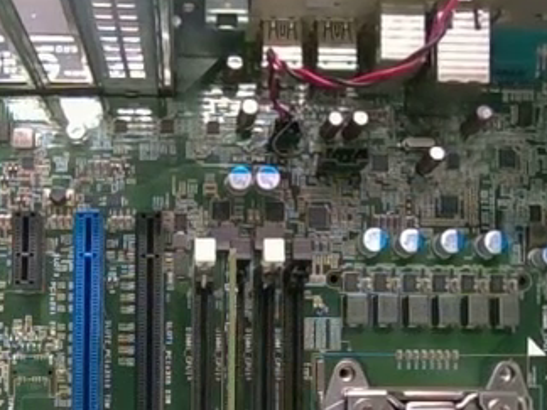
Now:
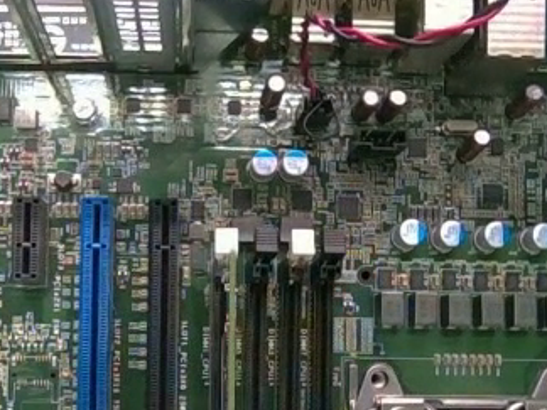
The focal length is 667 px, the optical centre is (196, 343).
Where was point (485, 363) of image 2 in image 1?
[443, 358]
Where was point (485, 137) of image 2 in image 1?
[440, 153]
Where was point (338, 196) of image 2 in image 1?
[308, 207]
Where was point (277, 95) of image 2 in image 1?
[251, 116]
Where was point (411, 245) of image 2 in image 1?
[374, 251]
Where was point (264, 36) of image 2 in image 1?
[238, 63]
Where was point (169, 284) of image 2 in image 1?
[154, 289]
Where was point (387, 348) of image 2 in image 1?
[354, 345]
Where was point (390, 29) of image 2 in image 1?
[353, 56]
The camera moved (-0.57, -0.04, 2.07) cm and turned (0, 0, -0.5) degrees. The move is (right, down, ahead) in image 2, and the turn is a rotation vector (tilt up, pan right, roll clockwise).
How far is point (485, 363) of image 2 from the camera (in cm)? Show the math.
Match in image 1: (443, 358)
Lens distortion: small
Corrected for the turn = (443, 358) rotated by (0, 0, 0.5) degrees = (443, 360)
Parallax in x = 443 - 485 = -42 px
Pixels from centre = 443 - 196 = 247 px
Depth = (focal length * move right - pixels from centre * move ahead) / parallax = (667 * (-0.57) - 247 * 2.07) / (-42) = (-380.19 - 511.29) / (-42) = -891.48 / (-42) = 21.2 cm
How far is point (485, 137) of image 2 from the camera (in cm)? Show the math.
Match in image 1: (440, 153)
Lens distortion: small
Corrected for the turn = (440, 153) rotated by (0, 0, 0.5) degrees = (442, 155)
Parallax in x = 442 - 485 = -43 px
Pixels from centre = 442 - 196 = 246 px
Depth = (focal length * move right - pixels from centre * move ahead) / parallax = (667 * (-0.57) - 246 * 2.07) / (-43) = (-380.19 - 509.22) / (-43) = -889.41 / (-43) = 20.7 cm
